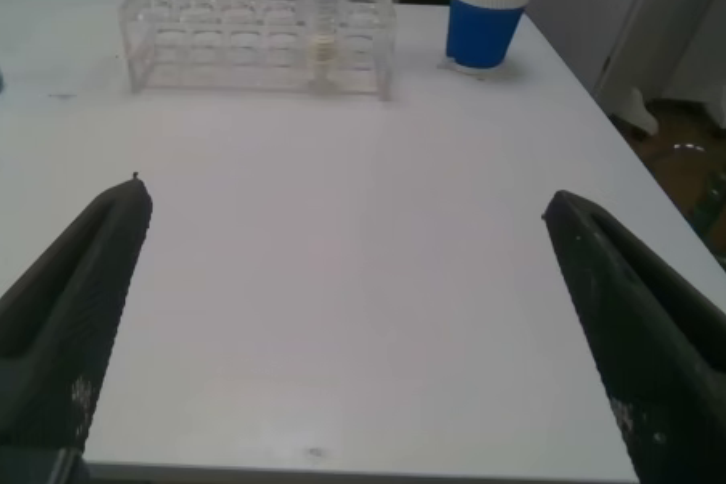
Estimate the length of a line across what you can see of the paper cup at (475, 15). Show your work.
Real size ~ 6.3 cm
Edge pixels: (450, 14), (519, 19)
Size in the image = sqrt((519 - 450)**2 + (19 - 14)**2) = 69 px
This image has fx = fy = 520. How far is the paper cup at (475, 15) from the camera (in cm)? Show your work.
Depth = focal length * real size / size in the image = 520 * 6.3 / 69 = 47.5 cm
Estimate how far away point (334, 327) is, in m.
0.291
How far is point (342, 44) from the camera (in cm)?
46.3
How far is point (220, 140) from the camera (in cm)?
42.4
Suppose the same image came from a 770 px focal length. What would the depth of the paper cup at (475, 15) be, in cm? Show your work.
Depth = focal length * real size / size in the image = 770 * 6.3 / 69 = 70.3 cm
